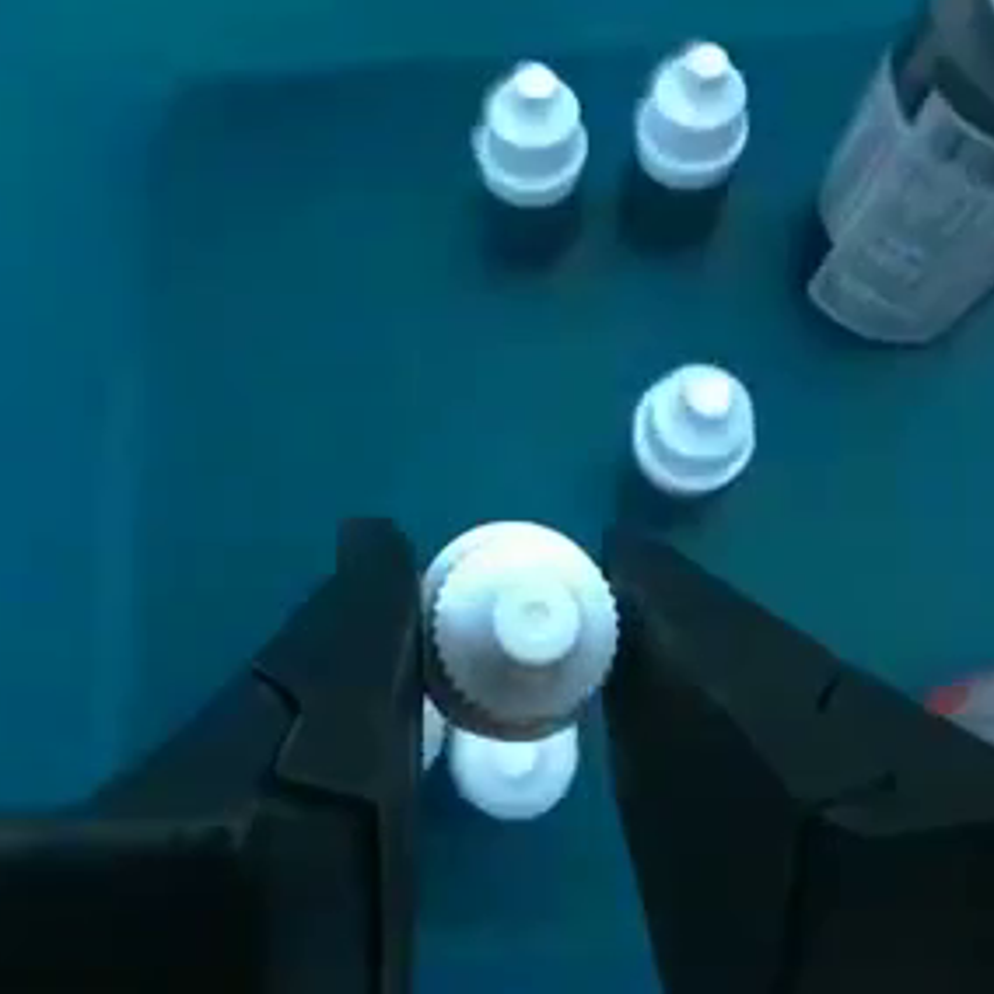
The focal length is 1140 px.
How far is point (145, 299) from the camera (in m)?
0.218
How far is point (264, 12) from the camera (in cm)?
21.4
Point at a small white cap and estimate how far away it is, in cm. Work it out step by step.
Position in the image: (691, 414)
Edges: (693, 365), (693, 495)
Size in the image = 495 − 365 = 130 px
True size ≈ 2.0 cm
Depth = focal length × true size / size in the image = 1140 × 2.0 / 130 = 17.5 cm
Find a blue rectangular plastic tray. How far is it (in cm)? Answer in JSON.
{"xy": [232, 358], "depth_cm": 21.6}
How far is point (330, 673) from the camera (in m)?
0.074
